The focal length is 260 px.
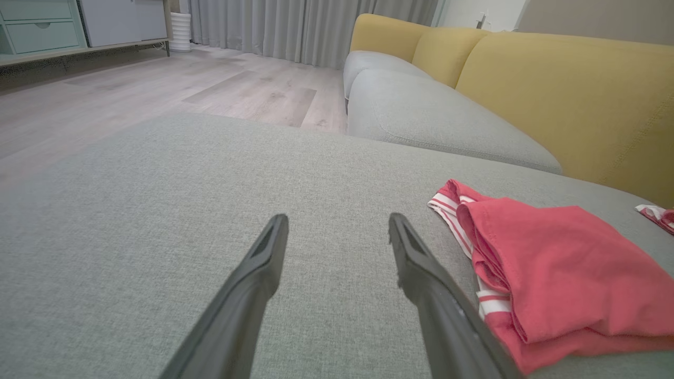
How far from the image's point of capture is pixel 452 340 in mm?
60

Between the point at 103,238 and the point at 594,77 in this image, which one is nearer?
the point at 103,238

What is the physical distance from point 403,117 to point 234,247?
0.624 meters

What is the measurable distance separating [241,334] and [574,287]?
0.251 meters

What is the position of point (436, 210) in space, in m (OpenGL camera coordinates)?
(0.110, -0.011, -0.282)

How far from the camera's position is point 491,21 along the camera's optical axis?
180.2cm

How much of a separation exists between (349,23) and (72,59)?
108.36 inches

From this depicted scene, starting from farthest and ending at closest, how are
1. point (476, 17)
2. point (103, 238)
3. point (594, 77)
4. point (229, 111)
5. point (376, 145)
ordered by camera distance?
point (476, 17) > point (229, 111) > point (594, 77) > point (376, 145) > point (103, 238)

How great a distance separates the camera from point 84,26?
150.1 cm

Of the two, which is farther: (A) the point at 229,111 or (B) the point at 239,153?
(A) the point at 229,111

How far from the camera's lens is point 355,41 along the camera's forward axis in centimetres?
253.3

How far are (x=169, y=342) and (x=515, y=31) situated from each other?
7.033 feet

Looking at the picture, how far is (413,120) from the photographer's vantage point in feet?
2.262

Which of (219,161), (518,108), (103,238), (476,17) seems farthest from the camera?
(476,17)

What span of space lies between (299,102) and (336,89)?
702mm

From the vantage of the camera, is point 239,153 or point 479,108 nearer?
point 239,153

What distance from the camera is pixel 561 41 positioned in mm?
853

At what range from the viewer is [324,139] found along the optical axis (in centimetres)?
41.7

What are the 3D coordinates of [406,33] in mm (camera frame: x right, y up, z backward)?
(656, 1585, -2394)

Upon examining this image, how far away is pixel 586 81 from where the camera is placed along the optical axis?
69.9 cm

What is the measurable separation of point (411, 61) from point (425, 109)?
6.924ft

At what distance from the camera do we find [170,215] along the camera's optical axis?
0.224 metres

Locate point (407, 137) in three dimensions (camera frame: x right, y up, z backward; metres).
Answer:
(0.174, 0.156, -0.635)
